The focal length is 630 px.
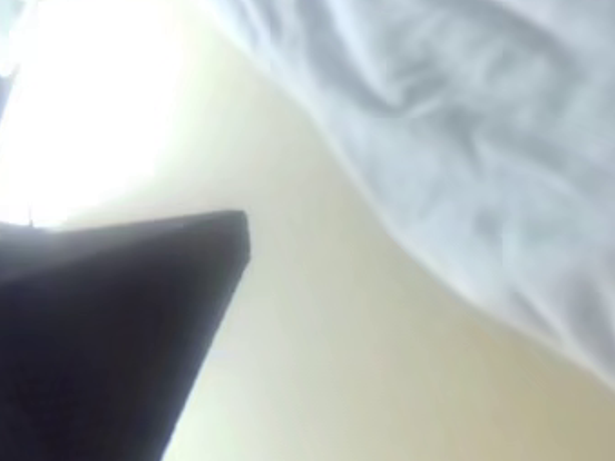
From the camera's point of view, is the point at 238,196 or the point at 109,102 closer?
the point at 238,196

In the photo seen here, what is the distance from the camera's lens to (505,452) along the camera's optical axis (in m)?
0.26

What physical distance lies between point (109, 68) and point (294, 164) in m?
0.27

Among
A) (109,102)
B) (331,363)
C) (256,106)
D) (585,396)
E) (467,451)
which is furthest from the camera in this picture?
(109,102)

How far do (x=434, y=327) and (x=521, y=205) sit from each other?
0.07 meters

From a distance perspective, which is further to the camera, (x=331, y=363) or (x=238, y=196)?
(x=238, y=196)

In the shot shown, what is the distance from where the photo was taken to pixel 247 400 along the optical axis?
36.9 centimetres

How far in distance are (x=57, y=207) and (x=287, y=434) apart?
0.35 meters

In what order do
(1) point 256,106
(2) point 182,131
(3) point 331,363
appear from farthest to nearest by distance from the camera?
(2) point 182,131, (1) point 256,106, (3) point 331,363

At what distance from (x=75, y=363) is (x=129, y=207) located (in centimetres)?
41.6

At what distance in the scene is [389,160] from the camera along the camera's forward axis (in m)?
0.30

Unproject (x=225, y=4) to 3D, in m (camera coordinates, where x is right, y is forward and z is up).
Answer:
(-0.055, 0.374, 0.139)

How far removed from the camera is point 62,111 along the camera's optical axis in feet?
1.94

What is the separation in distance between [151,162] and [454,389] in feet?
0.93

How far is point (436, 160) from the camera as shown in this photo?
0.28m

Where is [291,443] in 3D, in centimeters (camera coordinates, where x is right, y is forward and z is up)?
(-1.4, 34.4, -12.3)

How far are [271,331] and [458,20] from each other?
0.655 feet

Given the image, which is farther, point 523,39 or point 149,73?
point 149,73

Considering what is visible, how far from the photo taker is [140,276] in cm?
7.3

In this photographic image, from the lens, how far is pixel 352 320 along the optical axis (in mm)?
316

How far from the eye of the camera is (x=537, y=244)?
0.24 meters

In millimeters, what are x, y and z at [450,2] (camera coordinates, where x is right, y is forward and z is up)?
(65, 266, 104)

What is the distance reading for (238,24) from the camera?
36.8cm
